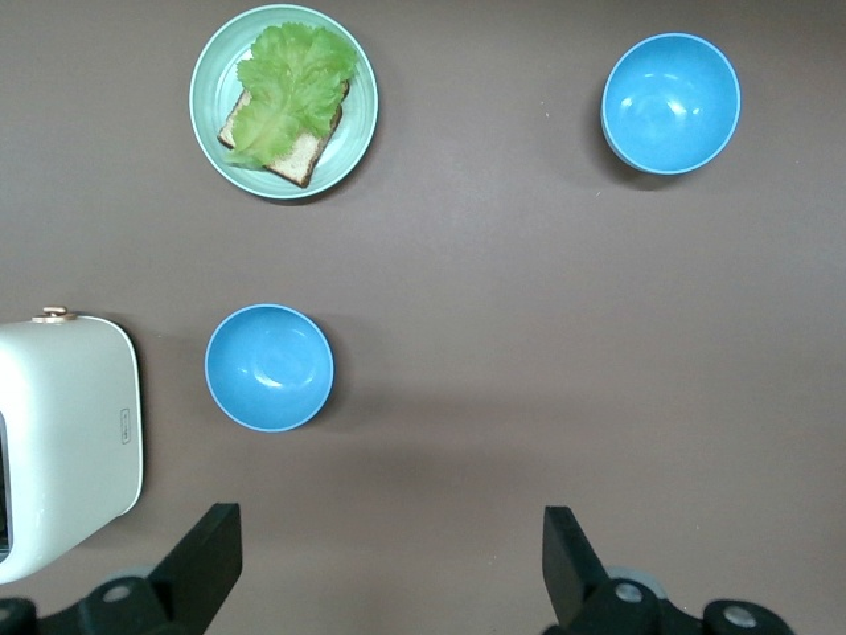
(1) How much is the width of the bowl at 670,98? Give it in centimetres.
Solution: roughly 13.1cm
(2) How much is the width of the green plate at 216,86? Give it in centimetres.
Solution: roughly 20.0cm
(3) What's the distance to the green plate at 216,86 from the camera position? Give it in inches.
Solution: roughly 21.5in
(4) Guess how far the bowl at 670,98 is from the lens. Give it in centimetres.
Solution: roughly 53.9cm
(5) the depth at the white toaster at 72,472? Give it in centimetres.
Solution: roughly 47.8cm
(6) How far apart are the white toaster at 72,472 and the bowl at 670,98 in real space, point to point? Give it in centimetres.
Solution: roughly 70.6cm
